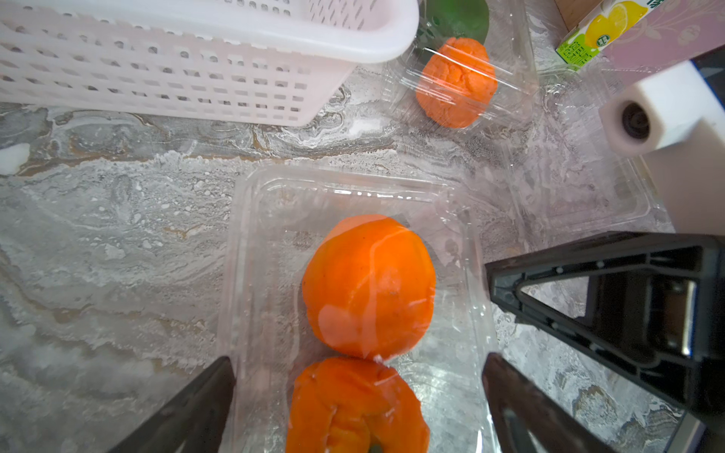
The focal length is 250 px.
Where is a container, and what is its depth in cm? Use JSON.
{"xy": [290, 202], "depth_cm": 18.7}
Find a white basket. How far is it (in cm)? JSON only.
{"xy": [230, 60], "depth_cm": 11.8}
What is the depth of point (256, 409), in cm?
14.5
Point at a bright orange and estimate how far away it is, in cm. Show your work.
Location: (368, 282)
Endpoints: (333, 348), (410, 231)
Size in the image = √((410 − 333)² + (348 − 231)²) = 140 px
Physical size ≈ 6.7 cm
Depth = focal length × physical size / size in the image = 250 × 6.7 / 140 = 12.0 cm
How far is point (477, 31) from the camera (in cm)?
23.6
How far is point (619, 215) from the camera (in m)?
0.31
